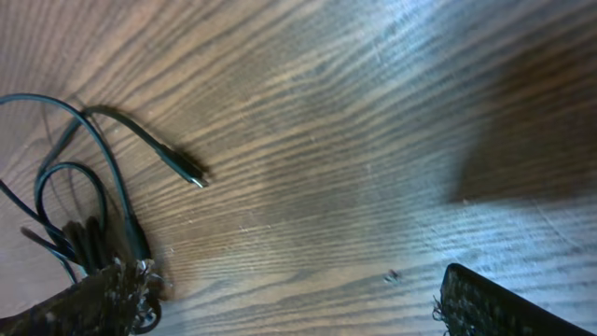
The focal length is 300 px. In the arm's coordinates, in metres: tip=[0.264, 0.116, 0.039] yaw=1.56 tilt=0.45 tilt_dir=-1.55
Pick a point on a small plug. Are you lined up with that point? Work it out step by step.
Small plug: at (189, 172)
Going straight down, the gripper lands at: (345, 200)
Gap right in the image ≈ -0.090 m
Gap up in the image ≈ -0.004 m
Image right, in the arm's axes = (cos(yaw), sin(yaw)) = (cos(1.56), sin(1.56)) = (0.011, 1.000)
Image up, in the arm's axes = (-sin(yaw), cos(yaw)) = (-1.000, 0.011)
Move = gap right * image right + gap up * image up = -0.090 * (0.011, 1.000) + (-0.004) * (-1.000, 0.011) = (0.003, -0.090) m
Goal = tip + move = (0.264, 0.116) + (0.003, -0.090) = (0.267, 0.026) m
Distance to move = sqrt(0.003^2 + (-0.090)^2) = 0.090 m
Lined up (within 0.02 m)? 0.090 >= 0.02, so no
